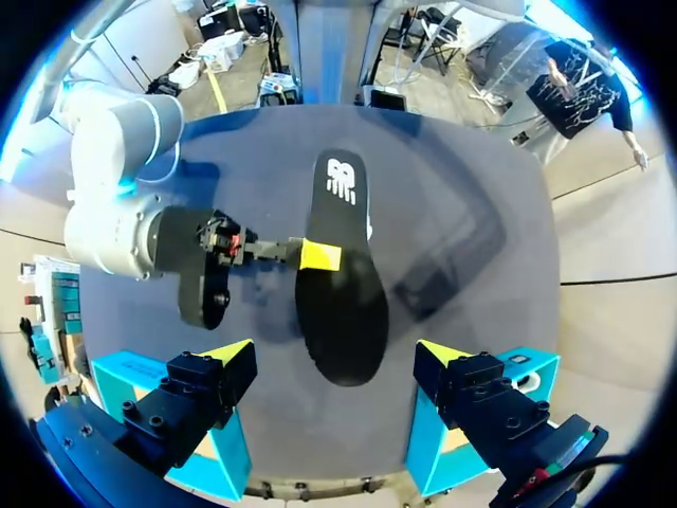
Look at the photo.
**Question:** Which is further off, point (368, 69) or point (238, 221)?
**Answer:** Point (368, 69).

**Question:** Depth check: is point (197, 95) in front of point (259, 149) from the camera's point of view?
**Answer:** No.

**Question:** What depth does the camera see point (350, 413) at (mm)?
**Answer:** 400 millimetres.

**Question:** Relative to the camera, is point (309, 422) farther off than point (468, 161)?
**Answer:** No.

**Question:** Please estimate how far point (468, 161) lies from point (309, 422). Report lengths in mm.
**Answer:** 747 millimetres.

